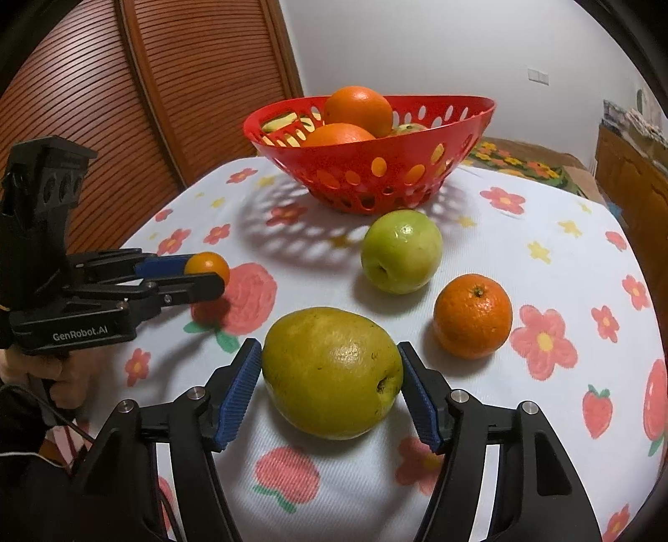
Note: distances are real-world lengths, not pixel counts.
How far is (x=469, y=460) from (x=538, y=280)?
16.8 cm

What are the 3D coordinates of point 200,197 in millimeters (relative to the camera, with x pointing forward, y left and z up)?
(361, 201, 125)

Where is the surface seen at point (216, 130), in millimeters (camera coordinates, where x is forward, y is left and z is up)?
(785, 412, 544)

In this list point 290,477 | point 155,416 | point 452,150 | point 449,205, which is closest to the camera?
point 155,416

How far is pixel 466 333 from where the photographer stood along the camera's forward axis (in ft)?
0.354

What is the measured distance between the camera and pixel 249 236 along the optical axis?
0.820ft

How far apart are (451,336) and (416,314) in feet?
0.135

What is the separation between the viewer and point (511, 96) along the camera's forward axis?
1140mm

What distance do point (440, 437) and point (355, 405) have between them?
0.111 ft

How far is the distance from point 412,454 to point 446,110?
330 mm

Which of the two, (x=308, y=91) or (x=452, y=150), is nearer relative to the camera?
(x=452, y=150)

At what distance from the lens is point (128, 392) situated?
0.145 meters

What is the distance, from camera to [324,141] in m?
0.204

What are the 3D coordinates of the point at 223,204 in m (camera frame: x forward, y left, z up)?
(0.322, 0.142, 0.099)

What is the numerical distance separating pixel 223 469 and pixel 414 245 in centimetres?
16.6

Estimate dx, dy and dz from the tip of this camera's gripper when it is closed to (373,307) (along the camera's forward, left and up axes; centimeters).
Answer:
(3.6, -2.9, 1.6)

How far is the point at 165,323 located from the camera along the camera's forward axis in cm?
18.8

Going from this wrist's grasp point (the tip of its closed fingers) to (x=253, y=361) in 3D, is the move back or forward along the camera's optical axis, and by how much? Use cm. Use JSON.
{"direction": "back", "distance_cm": 2.5}

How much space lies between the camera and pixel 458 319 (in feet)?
0.364

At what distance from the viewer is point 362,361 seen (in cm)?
8.8

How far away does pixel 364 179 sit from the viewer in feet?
0.560

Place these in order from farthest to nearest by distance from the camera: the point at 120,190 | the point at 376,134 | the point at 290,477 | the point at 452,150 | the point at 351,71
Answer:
the point at 351,71, the point at 120,190, the point at 376,134, the point at 452,150, the point at 290,477

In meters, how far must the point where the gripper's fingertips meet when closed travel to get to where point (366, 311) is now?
0.044

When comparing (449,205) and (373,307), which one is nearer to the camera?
(373,307)

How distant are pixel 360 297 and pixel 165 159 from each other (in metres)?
0.862

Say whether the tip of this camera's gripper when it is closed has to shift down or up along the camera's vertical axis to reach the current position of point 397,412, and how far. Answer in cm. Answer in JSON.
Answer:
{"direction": "down", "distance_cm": 3.3}

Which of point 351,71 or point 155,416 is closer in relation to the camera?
point 155,416
